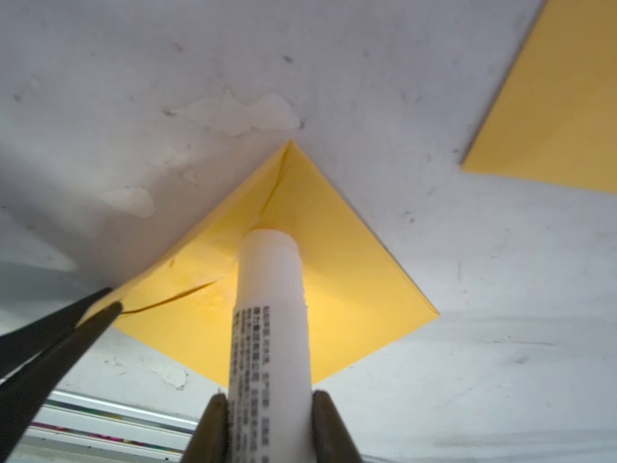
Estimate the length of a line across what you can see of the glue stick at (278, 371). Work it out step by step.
Real size ≈ 2.3 cm
Edge pixels: (229, 371), (310, 371)
Apparent size = 310 - 229 = 81 px
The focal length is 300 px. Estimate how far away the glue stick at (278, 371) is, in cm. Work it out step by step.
Depth = focal length * real size / apparent size = 300 * 2.3 / 81 = 8.5 cm
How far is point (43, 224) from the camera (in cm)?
10.6
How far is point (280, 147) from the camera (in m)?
0.094
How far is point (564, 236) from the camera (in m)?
0.118
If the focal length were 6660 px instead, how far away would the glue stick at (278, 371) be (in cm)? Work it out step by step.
Depth = focal length * real size / apparent size = 6660 * 2.3 / 81 = 189.1 cm
